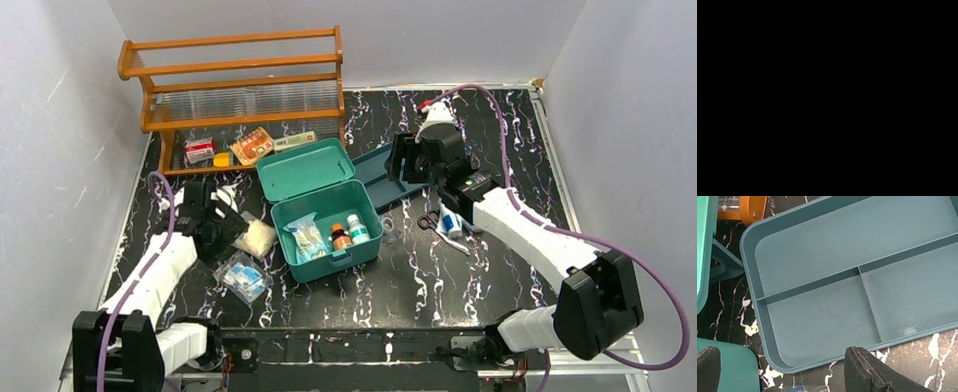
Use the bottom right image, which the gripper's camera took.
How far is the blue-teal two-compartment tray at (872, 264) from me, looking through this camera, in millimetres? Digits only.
315
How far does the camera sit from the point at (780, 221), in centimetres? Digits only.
33.5
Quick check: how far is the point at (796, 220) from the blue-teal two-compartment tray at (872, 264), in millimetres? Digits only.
93
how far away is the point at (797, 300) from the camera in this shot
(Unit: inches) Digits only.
13.1
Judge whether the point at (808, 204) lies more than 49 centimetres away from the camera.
no
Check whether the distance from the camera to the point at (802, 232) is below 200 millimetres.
no
